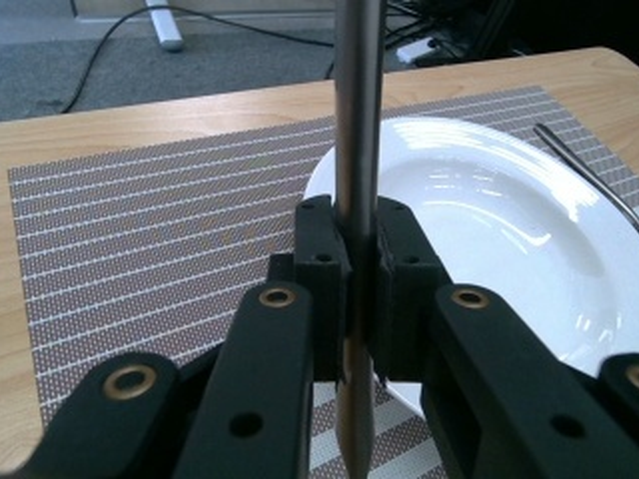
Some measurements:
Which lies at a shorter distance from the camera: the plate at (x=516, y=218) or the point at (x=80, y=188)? The point at (x=80, y=188)
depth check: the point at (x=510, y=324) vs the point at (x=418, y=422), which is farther The point at (x=418, y=422)
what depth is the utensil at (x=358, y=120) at Approx. 8.4 centimetres
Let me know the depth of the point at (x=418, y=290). Approx. 8.1 centimetres
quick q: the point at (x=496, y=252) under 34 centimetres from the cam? Yes
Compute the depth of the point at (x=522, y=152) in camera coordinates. Approx. 28.9 centimetres
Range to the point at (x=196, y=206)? Approx. 25.2 centimetres
